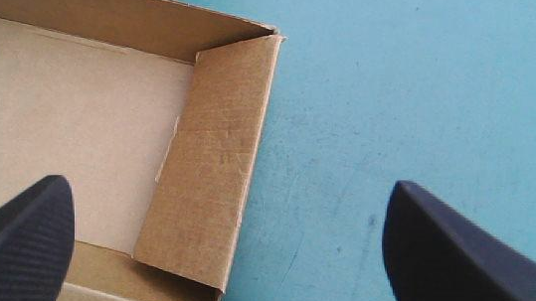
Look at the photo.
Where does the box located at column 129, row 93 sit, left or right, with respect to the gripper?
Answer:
left
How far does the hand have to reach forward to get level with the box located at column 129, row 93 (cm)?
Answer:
30.5
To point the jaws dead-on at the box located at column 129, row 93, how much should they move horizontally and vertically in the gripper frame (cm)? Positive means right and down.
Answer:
-8.7, 9.1
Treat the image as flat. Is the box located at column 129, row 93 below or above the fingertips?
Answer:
above
